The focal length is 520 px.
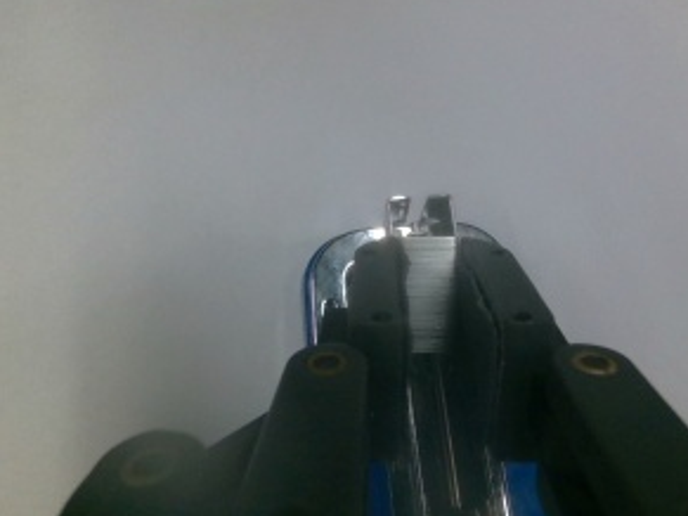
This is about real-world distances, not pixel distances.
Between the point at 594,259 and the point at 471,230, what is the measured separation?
0.125 ft

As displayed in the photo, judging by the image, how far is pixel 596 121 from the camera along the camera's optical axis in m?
0.167

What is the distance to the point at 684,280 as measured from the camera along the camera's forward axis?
0.145 m

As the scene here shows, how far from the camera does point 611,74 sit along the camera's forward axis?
0.174m

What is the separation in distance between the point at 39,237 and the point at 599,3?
21.0 centimetres

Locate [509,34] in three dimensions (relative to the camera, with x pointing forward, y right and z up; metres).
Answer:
(0.182, 0.061, 0.082)

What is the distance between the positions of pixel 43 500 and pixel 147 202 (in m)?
0.083

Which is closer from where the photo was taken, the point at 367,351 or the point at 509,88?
the point at 367,351

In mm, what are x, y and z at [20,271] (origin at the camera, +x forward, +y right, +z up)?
(154, -93, -4)

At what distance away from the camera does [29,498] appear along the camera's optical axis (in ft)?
0.431

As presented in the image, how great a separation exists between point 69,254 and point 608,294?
0.158 meters

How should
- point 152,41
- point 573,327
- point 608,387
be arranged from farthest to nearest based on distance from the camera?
point 152,41 → point 573,327 → point 608,387

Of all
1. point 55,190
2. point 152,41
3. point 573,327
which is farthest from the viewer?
point 152,41

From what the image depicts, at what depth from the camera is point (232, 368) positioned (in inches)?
5.56

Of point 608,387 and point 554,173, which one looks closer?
point 608,387

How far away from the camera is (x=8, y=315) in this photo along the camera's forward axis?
14.9 centimetres

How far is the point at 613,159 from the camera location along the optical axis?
0.161 m

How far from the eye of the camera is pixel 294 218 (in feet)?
0.515

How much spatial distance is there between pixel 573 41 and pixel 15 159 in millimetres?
193

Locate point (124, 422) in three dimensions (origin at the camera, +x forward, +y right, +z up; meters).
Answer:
(0.137, -0.056, -0.042)

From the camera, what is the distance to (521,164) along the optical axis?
6.36 inches

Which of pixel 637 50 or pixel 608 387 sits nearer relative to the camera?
pixel 608 387
